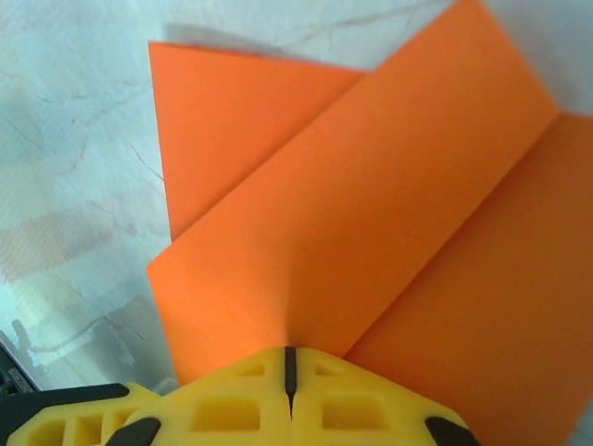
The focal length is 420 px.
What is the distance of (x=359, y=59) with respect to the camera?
0.065 m

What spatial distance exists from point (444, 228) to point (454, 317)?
0.61 inches

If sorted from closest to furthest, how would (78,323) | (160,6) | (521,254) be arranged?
(521,254)
(160,6)
(78,323)

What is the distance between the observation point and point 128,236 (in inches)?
5.37

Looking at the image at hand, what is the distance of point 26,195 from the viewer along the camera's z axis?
0.193 m

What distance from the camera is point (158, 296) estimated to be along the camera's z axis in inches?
5.14

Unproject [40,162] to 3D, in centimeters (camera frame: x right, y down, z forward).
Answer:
(-10.5, -2.5, 16.7)

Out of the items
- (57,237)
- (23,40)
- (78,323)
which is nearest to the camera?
(23,40)

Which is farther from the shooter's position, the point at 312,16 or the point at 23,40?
the point at 23,40

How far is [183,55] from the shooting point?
0.287 ft

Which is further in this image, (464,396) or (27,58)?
(27,58)

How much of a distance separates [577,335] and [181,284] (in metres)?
0.093

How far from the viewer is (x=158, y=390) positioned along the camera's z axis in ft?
0.544

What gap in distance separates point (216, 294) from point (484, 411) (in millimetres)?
64

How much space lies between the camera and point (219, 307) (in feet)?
0.355

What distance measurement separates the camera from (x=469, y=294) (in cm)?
6.5

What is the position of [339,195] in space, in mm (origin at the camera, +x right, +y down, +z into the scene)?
(7, -5, 72)

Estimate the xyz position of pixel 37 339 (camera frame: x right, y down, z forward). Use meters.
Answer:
(-0.175, 0.079, 0.280)

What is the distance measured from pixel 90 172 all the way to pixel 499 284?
0.423ft

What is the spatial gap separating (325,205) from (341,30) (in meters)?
0.029

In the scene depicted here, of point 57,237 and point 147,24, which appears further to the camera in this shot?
point 57,237

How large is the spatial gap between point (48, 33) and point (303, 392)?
0.129 meters

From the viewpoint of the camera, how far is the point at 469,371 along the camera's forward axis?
0.070m
